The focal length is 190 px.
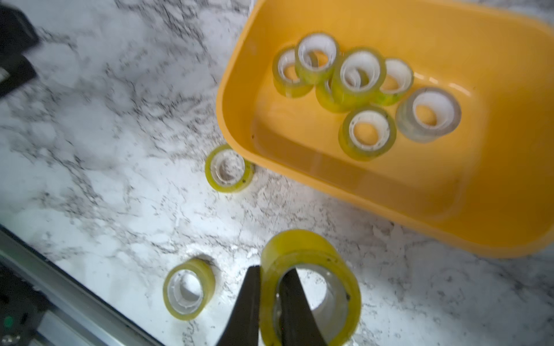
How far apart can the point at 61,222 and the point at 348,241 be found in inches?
12.84

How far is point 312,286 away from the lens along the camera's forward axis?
18.6cm

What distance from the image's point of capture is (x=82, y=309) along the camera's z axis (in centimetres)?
20.8

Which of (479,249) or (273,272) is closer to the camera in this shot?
(273,272)

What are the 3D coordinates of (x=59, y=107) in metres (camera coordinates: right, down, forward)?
(-0.284, -0.077, 0.259)

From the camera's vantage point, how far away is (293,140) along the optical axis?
0.694 feet

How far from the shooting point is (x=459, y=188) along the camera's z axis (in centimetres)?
18.3

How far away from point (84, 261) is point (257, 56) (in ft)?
0.924

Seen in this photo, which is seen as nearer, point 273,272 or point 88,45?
point 273,272

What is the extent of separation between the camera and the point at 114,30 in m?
0.272

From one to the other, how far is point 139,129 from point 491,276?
0.387 meters

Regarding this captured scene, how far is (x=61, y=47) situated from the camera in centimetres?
27.8

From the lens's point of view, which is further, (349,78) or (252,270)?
(349,78)

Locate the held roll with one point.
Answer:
(300,243)

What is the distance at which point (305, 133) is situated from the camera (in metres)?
0.211

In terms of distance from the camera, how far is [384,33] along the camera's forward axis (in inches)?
7.36

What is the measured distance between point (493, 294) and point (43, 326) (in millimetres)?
447

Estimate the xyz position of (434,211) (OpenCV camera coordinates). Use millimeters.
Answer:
(154, 37, 182)
